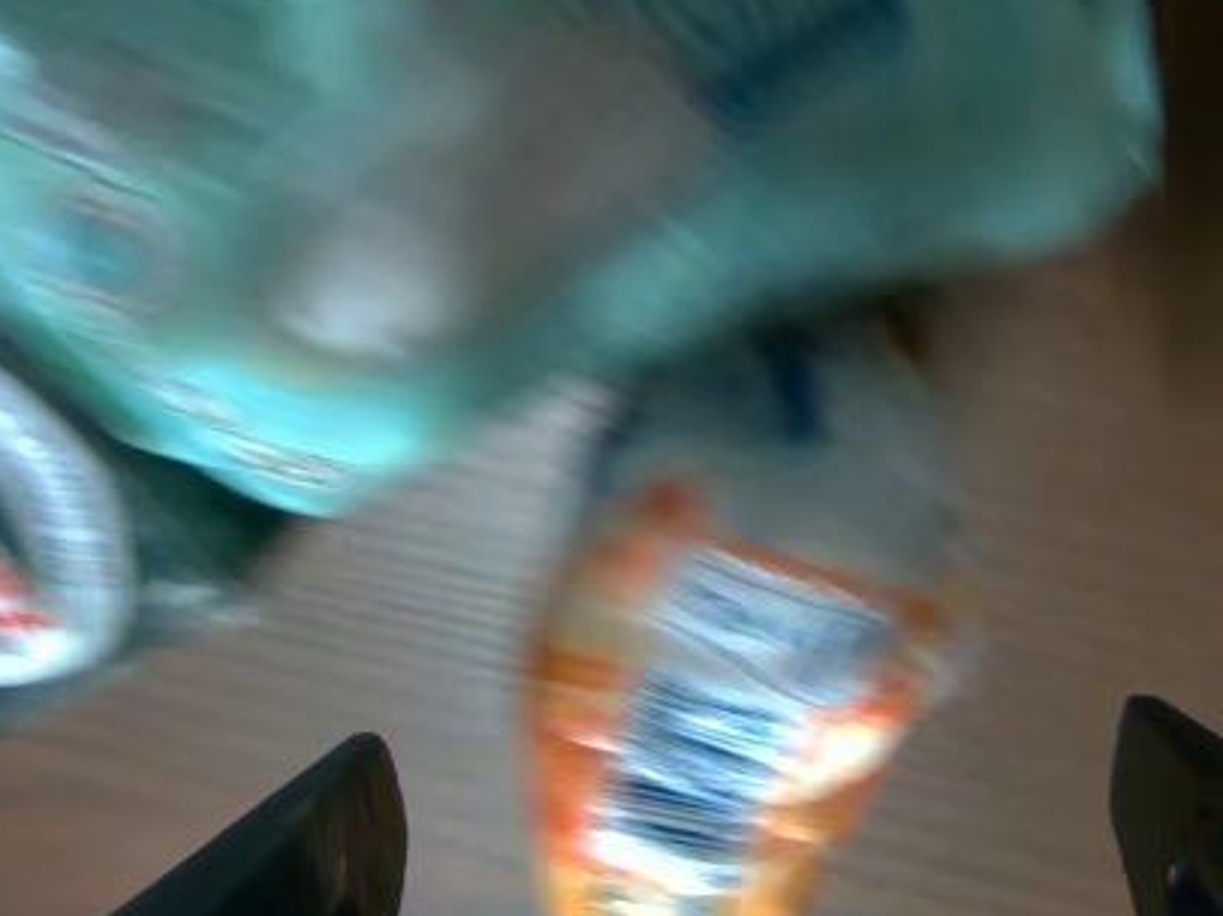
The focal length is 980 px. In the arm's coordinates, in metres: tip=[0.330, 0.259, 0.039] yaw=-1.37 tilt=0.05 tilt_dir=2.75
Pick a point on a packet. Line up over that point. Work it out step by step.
Packet: at (745, 658)
Going straight down, the gripper lands at: (730, 806)
Gap right in the image ≈ 0.001 m
Gap up in the image ≈ 0.020 m
Image right, in the arm's axes = (cos(yaw), sin(yaw)) = (cos(-1.37), sin(-1.37)) = (0.199, -0.980)
Image up, in the arm's axes = (-sin(yaw), cos(yaw)) = (0.980, 0.199)
Move = gap right × image right + gap up × image up = 0.001 × (0.199, -0.980) + 0.020 × (0.980, 0.199) = (0.020, 0.003) m
Goal = tip + move = (0.330, 0.259) + (0.020, 0.003) = (0.350, 0.262) m
Distance to move = √(0.020² + 0.003²) = 0.02022 m
Lined up before the move (within 0.02 m)? 0.02022 ≥ 0.02, so no
